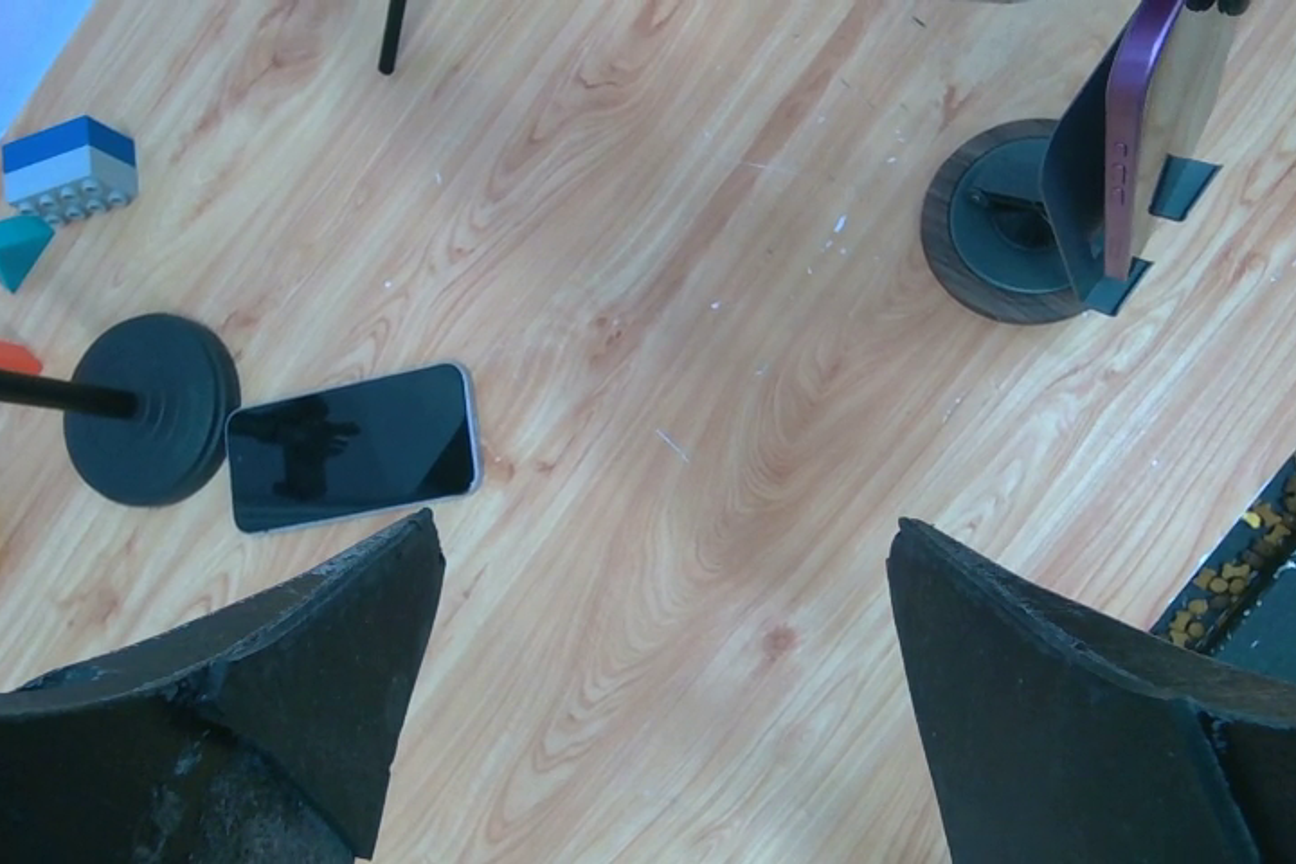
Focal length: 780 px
(1) How wide is the dark phone at 357,449 from the gripper's point of view in inches? Answer in JSON.
Solution: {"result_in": 2.7}
(2) Which object has the greater depth, the dark phone at 357,449 or the teal block at 13,242? Answer in JSON.
Solution: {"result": "teal block"}
(3) need distance the teal block at 13,242 to the dark phone at 357,449
Report lengths in inches. Answer in JSON.
Solution: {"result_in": 11.1}
